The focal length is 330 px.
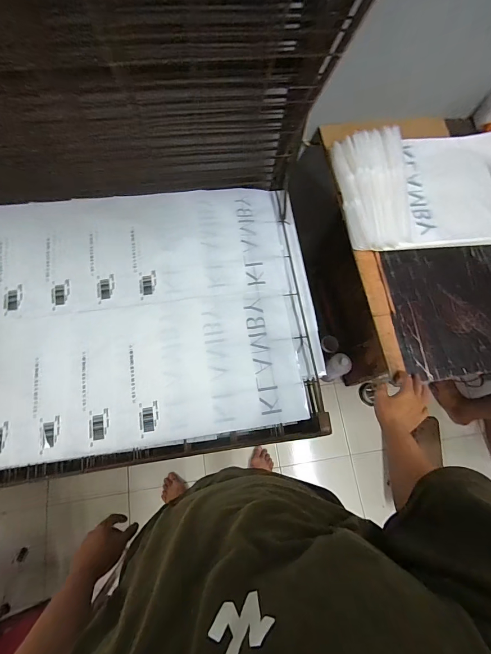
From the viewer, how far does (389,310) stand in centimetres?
73.1

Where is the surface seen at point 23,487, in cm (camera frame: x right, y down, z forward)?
(-83.3, 60.1, 123.5)

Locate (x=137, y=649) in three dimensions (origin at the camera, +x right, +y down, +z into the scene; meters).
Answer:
(-0.068, 0.204, 0.208)

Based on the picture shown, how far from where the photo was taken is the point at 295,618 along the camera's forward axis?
203 mm

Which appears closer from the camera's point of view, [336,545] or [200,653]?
[200,653]

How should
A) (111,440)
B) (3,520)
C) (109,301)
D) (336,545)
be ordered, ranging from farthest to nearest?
(3,520), (109,301), (111,440), (336,545)

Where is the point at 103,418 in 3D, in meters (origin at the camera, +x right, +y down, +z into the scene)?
(-0.286, 0.184, 0.665)

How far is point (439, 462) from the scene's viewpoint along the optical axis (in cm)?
128.3

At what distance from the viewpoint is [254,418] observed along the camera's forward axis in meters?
0.684

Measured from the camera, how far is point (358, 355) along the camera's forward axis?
1266mm

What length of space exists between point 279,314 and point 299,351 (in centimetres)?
9.6

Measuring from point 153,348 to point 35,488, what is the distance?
976 mm

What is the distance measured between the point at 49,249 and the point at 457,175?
41.35 inches

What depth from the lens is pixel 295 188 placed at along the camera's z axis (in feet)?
4.528

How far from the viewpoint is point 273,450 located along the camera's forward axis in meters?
1.352

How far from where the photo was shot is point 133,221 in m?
0.809

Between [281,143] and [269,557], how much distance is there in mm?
836

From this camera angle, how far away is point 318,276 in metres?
1.500

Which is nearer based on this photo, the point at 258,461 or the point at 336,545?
the point at 336,545

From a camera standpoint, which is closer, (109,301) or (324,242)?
(109,301)

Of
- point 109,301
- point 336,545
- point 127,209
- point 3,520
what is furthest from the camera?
point 3,520

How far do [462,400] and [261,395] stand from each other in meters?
1.211

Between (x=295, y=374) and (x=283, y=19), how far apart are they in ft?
2.218
